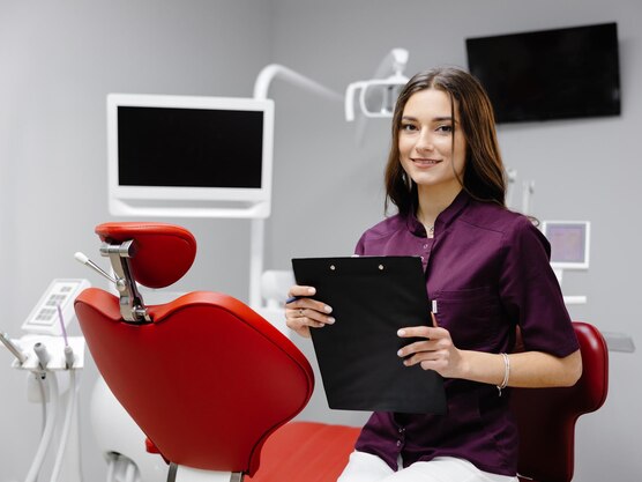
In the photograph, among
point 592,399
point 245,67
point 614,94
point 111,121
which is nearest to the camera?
point 592,399

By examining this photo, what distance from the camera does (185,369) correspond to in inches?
42.9

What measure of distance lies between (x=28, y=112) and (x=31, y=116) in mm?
18

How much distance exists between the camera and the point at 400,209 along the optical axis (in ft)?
5.13

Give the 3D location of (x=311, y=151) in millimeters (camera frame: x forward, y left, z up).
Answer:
(3957, 59, 541)

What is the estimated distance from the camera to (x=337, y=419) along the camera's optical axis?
375 cm

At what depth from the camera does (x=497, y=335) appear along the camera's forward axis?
4.35 ft

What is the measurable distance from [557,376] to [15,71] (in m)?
2.15

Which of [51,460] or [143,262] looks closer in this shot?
[143,262]

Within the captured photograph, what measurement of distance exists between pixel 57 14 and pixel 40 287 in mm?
1069

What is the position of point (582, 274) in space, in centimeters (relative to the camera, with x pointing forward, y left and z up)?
(326, -132, -17)

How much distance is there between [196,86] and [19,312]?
1.48 meters

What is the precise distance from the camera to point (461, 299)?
4.26 feet

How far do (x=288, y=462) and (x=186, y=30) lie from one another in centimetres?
230

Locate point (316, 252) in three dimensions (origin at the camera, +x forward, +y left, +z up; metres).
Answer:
(3.93, 0.02, -0.07)

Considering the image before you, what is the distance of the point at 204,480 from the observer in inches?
48.7

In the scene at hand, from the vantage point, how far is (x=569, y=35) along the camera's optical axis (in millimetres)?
3220

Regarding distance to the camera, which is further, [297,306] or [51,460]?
[51,460]

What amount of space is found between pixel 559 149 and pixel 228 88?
1.81 meters

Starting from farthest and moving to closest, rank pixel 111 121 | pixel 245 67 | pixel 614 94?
1. pixel 245 67
2. pixel 614 94
3. pixel 111 121

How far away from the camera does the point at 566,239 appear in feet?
8.21

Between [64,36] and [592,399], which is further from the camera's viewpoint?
[64,36]

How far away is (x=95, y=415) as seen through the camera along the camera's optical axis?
2018mm
